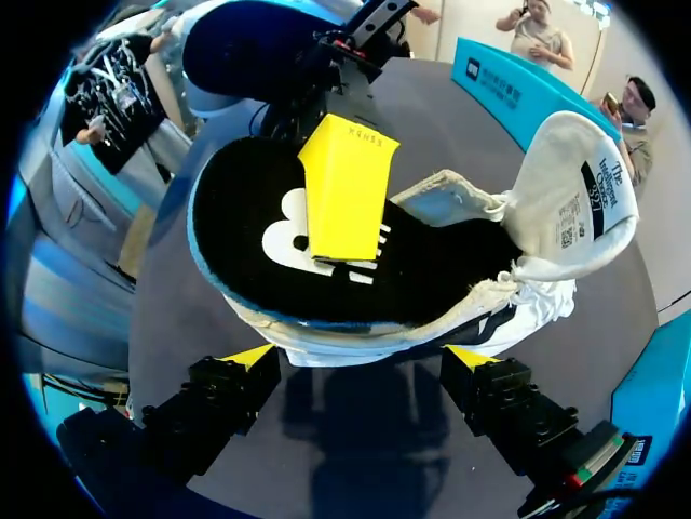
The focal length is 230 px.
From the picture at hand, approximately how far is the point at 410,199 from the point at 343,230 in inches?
2.64

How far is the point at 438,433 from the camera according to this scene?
0.144 metres

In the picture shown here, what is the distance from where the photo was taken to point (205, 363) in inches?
2.87

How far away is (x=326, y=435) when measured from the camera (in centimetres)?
14.8

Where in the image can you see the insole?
(432,270)

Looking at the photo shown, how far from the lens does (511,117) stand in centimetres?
28.6

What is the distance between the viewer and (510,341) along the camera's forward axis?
0.465 ft

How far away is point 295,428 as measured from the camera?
0.150 metres

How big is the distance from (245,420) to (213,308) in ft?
0.546

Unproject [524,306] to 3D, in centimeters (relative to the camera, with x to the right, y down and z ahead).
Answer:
(11.2, 2.8, 12.6)

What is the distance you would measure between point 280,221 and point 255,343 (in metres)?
0.159

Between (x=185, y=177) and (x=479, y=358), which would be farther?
(x=185, y=177)

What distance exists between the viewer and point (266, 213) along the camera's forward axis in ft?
0.207

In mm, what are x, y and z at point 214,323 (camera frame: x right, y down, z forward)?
(-146, 58, 188)

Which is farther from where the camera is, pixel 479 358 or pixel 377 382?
pixel 377 382

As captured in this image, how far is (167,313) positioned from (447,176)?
30.1cm

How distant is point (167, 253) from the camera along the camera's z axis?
0.738ft

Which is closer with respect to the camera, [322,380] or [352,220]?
[352,220]
